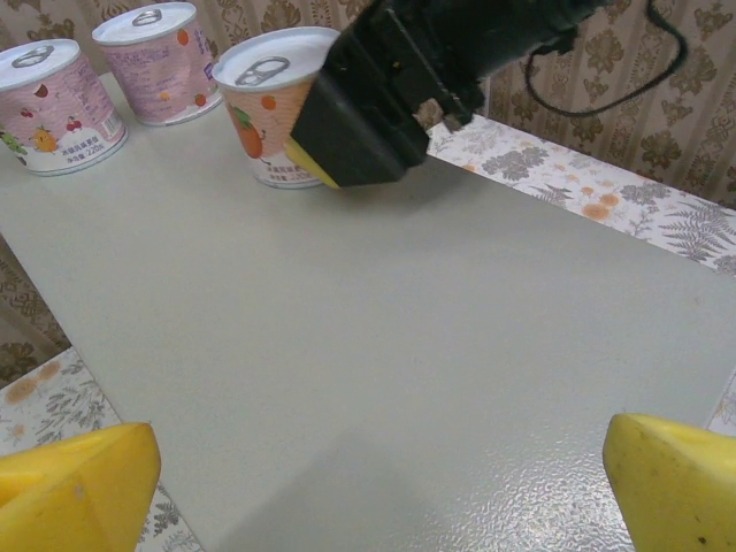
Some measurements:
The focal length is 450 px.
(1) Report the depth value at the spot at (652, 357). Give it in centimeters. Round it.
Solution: 16
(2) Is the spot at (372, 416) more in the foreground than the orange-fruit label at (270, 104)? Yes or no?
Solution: yes
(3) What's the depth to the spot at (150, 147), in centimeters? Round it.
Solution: 32
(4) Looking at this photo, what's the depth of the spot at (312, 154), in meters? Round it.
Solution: 0.22
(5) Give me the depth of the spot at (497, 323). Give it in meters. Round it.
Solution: 0.18
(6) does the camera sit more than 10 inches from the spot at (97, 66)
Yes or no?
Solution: yes
